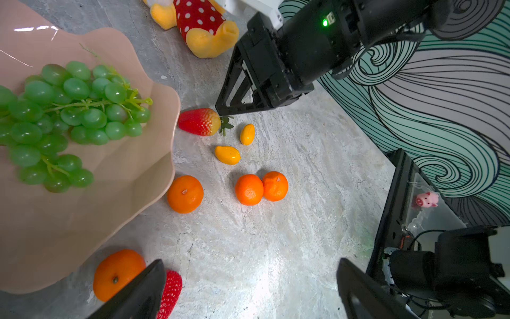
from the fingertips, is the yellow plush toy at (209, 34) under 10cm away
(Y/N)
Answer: N.
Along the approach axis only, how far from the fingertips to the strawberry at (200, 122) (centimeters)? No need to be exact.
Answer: About 19cm.
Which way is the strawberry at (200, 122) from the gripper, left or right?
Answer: Left.
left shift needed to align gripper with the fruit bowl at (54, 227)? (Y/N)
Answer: Y.
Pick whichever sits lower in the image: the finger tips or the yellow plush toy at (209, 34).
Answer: The finger tips.
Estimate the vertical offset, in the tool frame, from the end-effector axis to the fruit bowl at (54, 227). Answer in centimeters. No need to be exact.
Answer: 3cm down.
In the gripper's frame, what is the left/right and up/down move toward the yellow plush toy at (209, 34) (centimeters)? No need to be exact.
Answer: 6cm to the left and 13cm up.
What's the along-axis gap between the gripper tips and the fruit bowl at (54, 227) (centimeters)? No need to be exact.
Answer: About 6cm.
